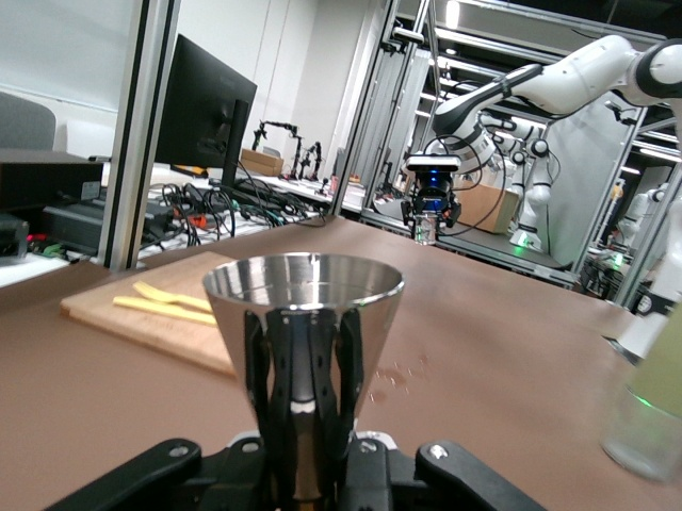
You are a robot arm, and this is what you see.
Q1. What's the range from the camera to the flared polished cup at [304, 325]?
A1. 7.8 centimetres

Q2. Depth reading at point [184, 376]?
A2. 41.6 centimetres

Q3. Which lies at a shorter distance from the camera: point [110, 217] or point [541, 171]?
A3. Point [110, 217]

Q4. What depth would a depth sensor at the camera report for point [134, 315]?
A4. 47.1 centimetres

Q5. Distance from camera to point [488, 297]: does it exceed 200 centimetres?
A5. No

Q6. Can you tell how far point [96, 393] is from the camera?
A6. 36.0 centimetres

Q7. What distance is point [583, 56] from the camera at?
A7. 87.3 centimetres

